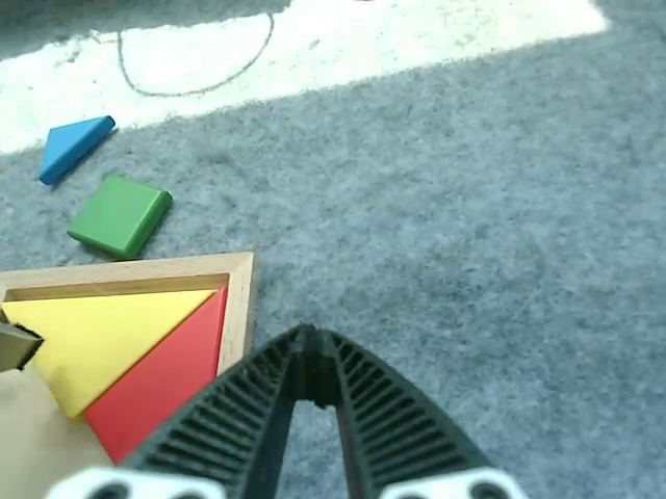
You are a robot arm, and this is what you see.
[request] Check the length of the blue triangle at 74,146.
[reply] 3.8 centimetres
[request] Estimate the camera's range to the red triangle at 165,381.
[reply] 16.9 centimetres
